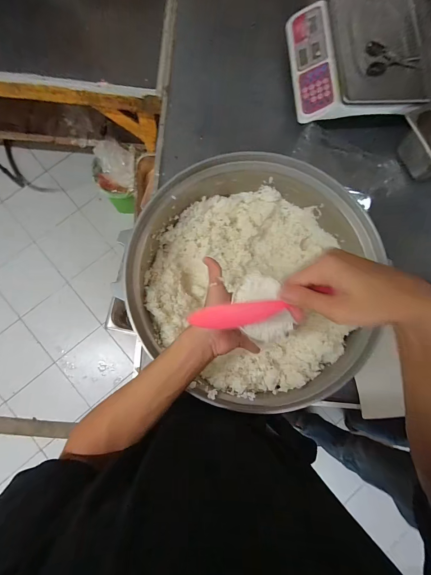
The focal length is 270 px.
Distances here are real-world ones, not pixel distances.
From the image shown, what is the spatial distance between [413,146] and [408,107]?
9.3 cm

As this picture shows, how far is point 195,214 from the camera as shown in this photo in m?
0.61

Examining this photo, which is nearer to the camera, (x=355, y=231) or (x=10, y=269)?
(x=355, y=231)

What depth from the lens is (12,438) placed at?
1347 mm

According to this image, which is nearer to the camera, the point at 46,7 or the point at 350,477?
the point at 46,7

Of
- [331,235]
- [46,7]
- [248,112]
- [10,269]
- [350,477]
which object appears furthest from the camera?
[10,269]

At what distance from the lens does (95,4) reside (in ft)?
3.09

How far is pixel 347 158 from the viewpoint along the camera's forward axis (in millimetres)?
785

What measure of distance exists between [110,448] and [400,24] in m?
1.13

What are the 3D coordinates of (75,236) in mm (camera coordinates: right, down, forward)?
(-830, -291, 1624)

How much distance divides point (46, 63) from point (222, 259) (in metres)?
0.82

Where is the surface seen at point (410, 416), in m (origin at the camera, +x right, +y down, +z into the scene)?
(0.225, 0.151, 0.314)

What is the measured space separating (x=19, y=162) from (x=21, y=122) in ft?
1.06

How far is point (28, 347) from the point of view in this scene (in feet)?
4.59

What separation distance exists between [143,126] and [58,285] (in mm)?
965

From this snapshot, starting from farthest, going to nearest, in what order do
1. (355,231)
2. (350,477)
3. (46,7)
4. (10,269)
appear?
(10,269)
(350,477)
(46,7)
(355,231)

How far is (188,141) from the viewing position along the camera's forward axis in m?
0.76

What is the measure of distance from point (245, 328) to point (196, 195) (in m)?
0.34

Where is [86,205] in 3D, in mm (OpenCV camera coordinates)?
(-749, -463, 1604)

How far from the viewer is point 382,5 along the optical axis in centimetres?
74.1

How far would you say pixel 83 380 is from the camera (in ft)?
4.44

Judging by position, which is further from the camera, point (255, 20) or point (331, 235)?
point (255, 20)

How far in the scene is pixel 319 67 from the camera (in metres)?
0.77
